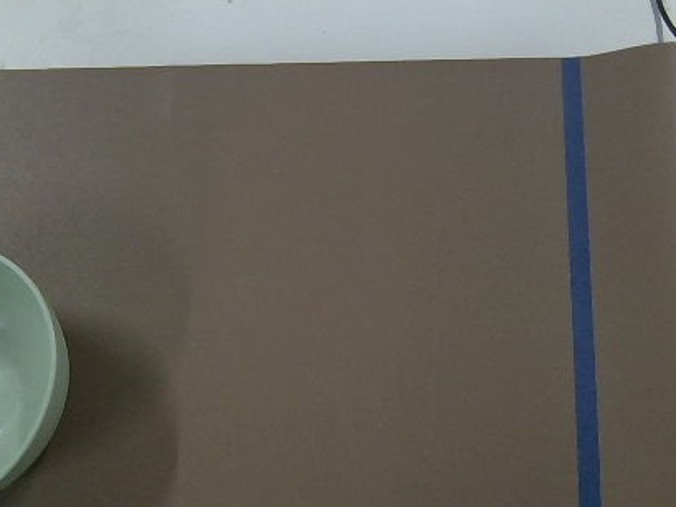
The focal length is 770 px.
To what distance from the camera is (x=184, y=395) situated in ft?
1.299

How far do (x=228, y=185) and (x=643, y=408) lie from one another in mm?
247

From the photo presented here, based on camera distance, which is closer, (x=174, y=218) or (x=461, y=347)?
(x=461, y=347)

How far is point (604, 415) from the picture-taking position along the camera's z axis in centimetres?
37.0

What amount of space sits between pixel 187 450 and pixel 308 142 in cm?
18.2

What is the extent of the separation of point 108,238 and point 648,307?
11.45 inches

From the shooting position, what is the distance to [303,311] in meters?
0.405

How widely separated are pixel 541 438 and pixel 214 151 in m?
0.238

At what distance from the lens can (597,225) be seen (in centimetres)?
40.4

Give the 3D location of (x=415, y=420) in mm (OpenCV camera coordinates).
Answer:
(39, 83, 379)

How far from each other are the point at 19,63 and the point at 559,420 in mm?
474

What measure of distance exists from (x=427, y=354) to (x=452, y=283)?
4.0cm

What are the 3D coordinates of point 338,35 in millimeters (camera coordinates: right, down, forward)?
(0, -160, 577)

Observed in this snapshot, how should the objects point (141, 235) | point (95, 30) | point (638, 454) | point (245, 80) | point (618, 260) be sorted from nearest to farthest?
1. point (638, 454)
2. point (618, 260)
3. point (141, 235)
4. point (245, 80)
5. point (95, 30)

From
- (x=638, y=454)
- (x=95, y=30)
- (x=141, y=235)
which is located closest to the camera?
(x=638, y=454)

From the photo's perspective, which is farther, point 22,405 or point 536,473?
point 22,405

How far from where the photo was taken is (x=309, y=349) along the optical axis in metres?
0.397

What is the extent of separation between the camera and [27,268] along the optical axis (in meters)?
0.432

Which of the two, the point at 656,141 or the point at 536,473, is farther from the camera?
the point at 656,141

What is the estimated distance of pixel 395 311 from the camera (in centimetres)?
40.0

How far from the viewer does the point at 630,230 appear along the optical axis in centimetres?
40.1

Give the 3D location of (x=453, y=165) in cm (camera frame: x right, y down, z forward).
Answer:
(6.3, -4.8, 42.5)

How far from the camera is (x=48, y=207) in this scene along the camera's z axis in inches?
17.47
